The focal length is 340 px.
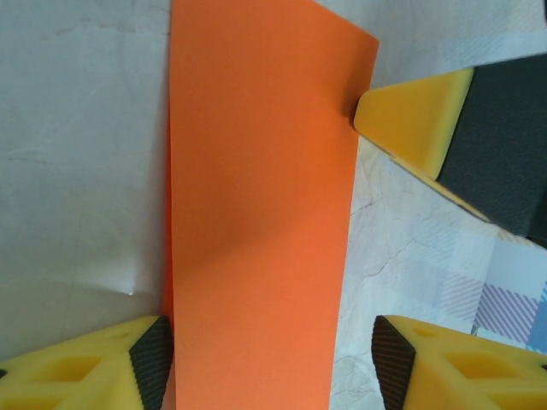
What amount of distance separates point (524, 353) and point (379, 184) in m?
0.117

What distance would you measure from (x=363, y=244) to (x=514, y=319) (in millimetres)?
604

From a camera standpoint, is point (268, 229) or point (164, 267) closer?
point (164, 267)

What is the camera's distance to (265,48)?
0.323 feet

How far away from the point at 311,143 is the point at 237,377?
0.090 metres

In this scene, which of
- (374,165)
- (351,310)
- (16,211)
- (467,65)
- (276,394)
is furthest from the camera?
(467,65)

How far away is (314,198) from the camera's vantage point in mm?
133

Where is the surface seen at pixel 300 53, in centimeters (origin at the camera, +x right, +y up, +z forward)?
(1.0, 5.0, 11.0)

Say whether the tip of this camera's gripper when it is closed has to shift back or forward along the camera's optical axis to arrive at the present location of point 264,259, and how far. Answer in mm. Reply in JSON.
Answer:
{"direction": "forward", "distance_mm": 26}

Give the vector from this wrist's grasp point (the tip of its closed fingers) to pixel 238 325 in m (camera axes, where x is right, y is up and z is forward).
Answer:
(-0.011, -0.006, 0.023)

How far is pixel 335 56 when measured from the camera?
123mm

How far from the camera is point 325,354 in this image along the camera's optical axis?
6.71 inches

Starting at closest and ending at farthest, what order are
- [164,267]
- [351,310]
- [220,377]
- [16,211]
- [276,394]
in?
[16,211] < [164,267] < [220,377] < [276,394] < [351,310]

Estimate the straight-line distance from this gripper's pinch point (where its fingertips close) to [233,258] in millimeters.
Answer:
27

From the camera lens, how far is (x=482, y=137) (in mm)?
101

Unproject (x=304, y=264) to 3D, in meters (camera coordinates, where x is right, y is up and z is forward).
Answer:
(0.015, -0.024, 0.138)

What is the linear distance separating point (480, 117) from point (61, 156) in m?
0.111

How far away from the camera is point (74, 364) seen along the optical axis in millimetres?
70

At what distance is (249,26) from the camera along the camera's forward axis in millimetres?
93

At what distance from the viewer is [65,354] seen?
2.71 inches

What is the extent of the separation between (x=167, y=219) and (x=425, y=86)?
0.090 metres

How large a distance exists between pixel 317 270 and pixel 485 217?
0.067m

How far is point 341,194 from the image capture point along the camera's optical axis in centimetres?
14.7

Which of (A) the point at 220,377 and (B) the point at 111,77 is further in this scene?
(A) the point at 220,377

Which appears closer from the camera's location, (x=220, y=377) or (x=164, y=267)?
(x=164, y=267)

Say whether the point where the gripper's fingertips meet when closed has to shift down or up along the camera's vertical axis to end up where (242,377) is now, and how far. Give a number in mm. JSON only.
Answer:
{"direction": "down", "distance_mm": 29}

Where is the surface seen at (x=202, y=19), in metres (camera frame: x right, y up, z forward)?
(-0.016, 0.046, 0.082)
